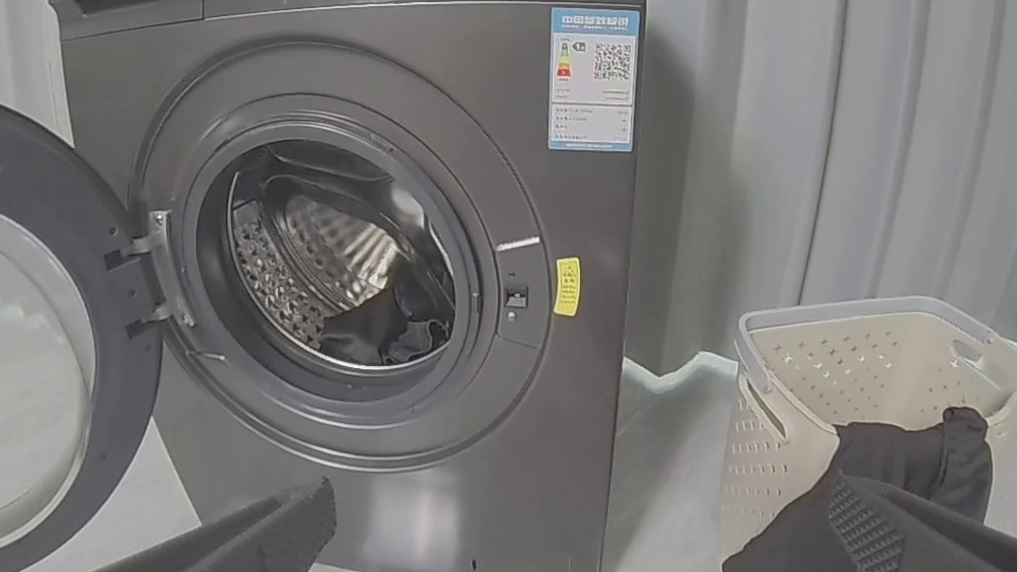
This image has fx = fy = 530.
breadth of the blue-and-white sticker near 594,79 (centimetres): 6.7
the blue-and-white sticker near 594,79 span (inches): 4.4
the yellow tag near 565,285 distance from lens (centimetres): 46.3
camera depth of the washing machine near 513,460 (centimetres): 53.5
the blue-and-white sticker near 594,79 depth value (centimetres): 40.5
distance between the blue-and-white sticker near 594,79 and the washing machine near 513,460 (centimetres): 39.8
